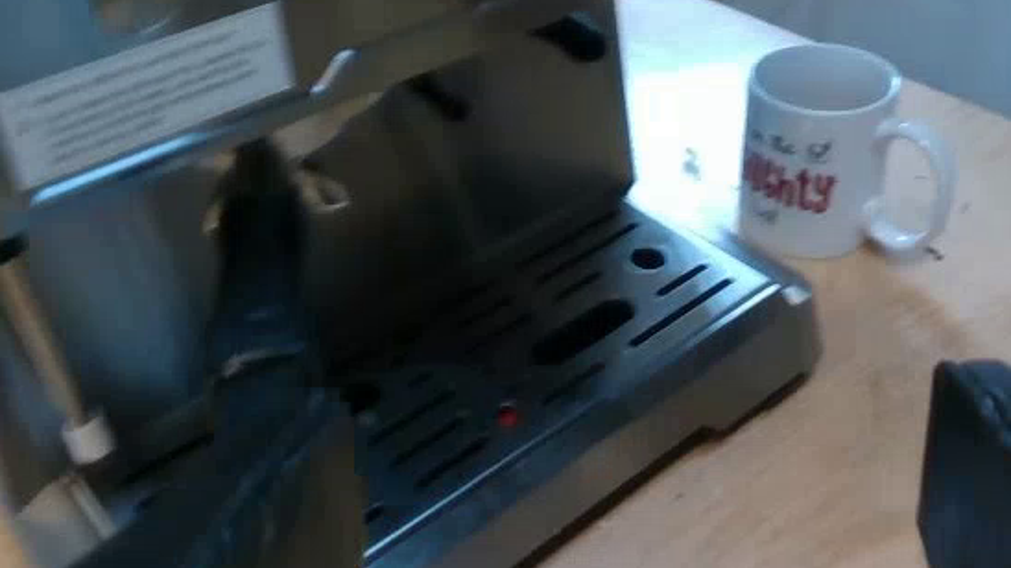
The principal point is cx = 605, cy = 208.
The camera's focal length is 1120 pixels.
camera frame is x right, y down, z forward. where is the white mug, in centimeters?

10.0, -3.4, 57.9

